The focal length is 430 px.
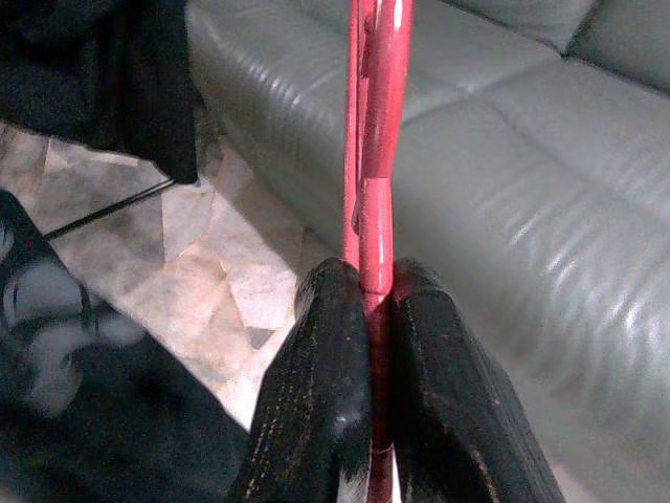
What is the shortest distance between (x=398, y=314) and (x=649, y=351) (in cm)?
43.7

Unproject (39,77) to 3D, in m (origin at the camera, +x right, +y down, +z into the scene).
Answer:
(-0.280, -0.162, 0.398)

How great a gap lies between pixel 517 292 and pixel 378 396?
0.433 metres

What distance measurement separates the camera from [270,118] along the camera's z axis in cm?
68.4

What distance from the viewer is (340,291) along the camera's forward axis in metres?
0.074

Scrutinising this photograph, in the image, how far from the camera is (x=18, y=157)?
111.6 centimetres

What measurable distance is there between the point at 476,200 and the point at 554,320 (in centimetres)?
15.6

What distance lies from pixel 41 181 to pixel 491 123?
1061mm

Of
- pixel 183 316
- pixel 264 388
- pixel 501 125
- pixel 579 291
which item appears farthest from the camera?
pixel 183 316

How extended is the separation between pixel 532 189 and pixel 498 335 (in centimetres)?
18.0

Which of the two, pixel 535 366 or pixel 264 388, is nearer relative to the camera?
pixel 264 388

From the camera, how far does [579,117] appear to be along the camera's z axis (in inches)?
23.95

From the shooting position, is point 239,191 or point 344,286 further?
point 239,191

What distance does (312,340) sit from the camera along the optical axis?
6.6cm

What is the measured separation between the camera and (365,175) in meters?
0.079

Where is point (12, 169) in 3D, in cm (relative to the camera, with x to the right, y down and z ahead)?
(-83.3, -20.2, 108.5)

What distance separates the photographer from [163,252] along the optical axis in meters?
0.938

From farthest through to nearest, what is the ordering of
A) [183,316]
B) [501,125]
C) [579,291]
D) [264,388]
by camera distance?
[183,316] → [501,125] → [579,291] → [264,388]

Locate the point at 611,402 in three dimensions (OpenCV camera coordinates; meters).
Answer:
(0.278, 0.156, 0.419)

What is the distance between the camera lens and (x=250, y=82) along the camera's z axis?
0.693 metres

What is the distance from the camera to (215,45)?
29.36 inches

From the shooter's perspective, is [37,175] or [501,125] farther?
[37,175]

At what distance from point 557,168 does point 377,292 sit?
1.767 feet
